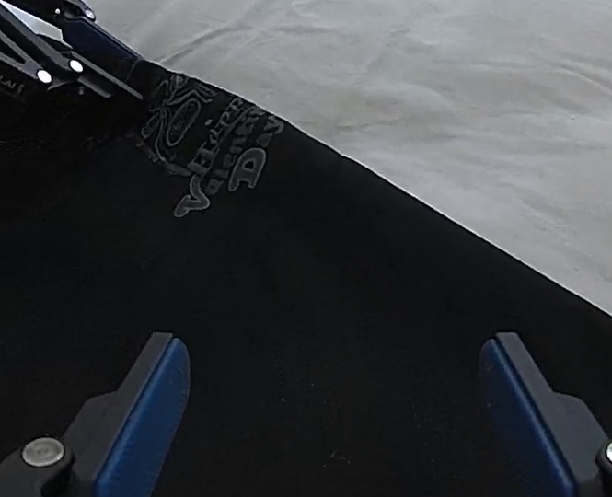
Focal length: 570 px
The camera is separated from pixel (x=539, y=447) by 8.4 cm.
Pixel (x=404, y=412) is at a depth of 17.8 cm.
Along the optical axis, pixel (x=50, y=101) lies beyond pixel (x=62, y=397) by 5.8 cm.
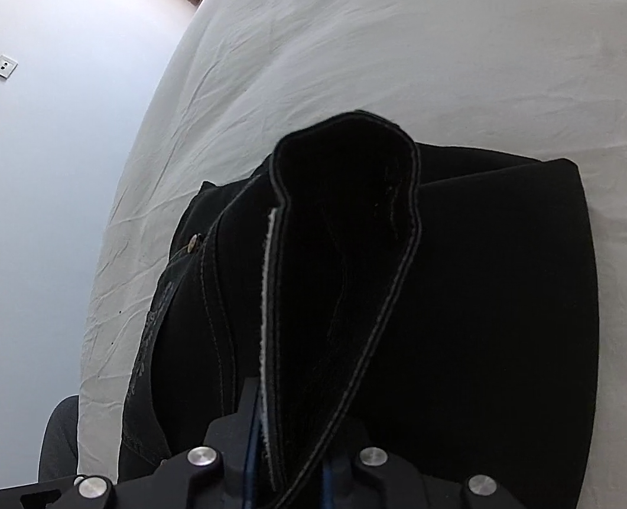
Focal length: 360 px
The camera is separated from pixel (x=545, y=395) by 11.5 cm.
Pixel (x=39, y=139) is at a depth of 103.1 cm.
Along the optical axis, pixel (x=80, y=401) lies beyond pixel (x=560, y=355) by 23.1 cm.
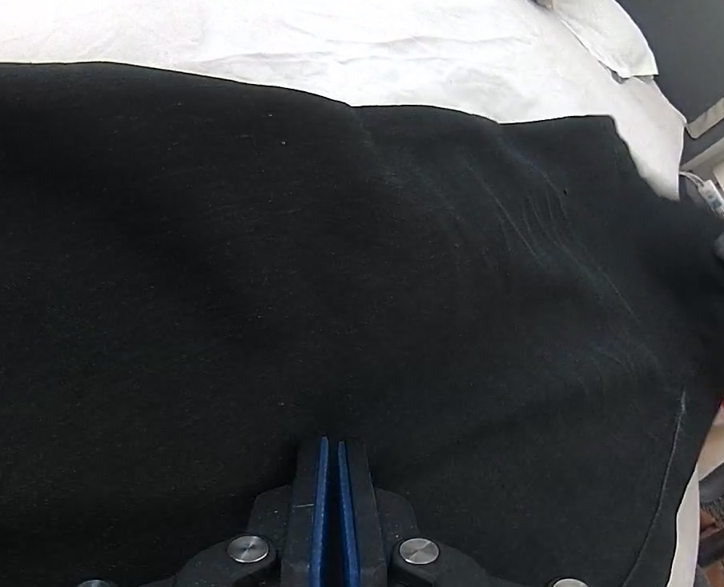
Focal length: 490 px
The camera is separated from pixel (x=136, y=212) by 11.2 cm.
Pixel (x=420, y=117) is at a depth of 20.0 cm.
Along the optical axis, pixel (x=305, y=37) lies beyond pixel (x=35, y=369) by 11.1 cm.
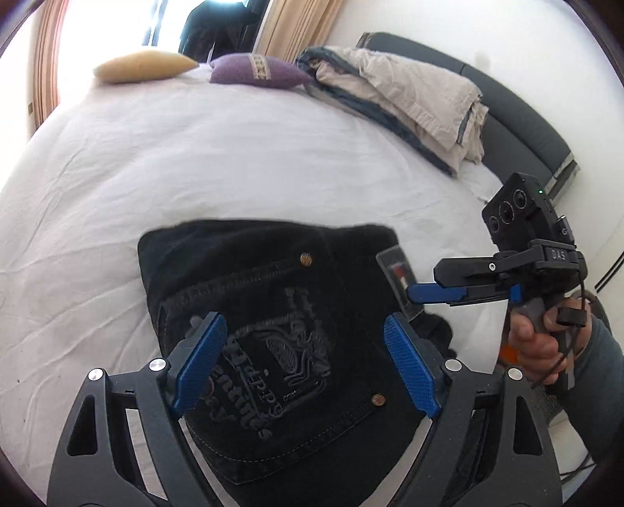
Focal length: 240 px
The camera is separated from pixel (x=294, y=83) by 87.4 cm.
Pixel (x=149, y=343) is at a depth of 15.2 cm.
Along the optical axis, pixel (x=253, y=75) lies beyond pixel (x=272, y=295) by 57.9 cm.
